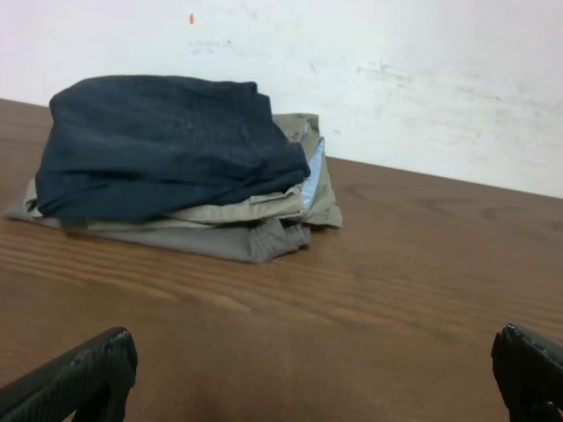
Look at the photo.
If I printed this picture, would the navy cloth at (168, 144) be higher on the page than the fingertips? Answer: Yes.
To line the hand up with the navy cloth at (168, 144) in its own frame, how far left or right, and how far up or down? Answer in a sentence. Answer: It's 0.148 metres left and 0.035 metres down in the gripper's frame.
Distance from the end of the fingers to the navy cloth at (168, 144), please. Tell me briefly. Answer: Around 0.337 metres, I'd say.
